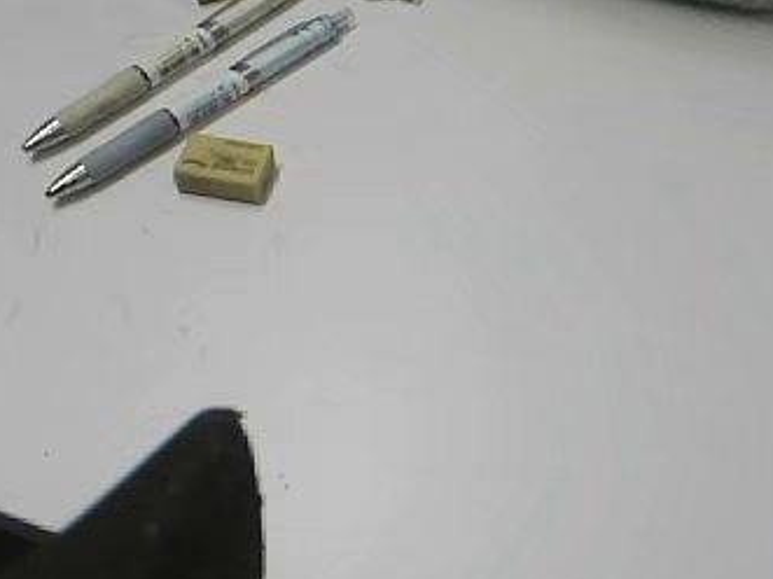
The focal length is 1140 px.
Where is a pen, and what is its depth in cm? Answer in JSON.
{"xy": [150, 136], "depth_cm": 43.7}
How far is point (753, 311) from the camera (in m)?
0.412
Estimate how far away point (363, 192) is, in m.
0.437
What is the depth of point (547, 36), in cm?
49.8
